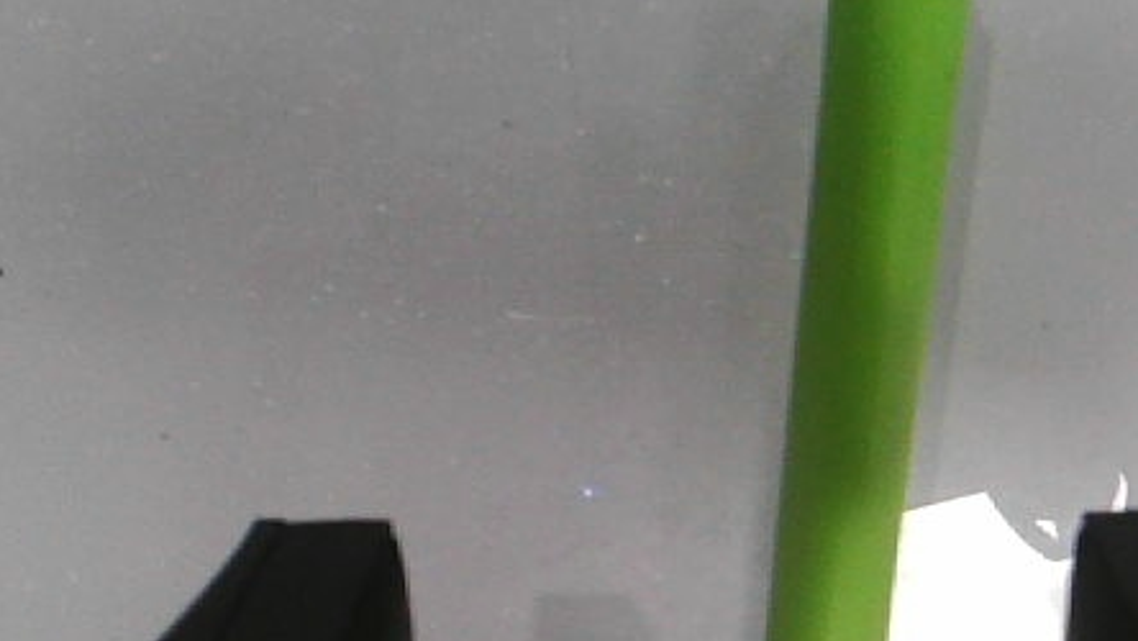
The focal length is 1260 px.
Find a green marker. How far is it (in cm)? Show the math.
Location: (898, 19)
Edges: (791, 409), (914, 421)
Apparent size = √((914 - 791)² + (421 - 409)²) = 124 px
Real size ≈ 1.4 cm
Distance = focal length · real size / apparent size = 1260 · 1.4 / 124 = 14.2 cm
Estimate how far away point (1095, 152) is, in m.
0.151
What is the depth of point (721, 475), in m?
0.161
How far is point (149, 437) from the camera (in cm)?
16.5
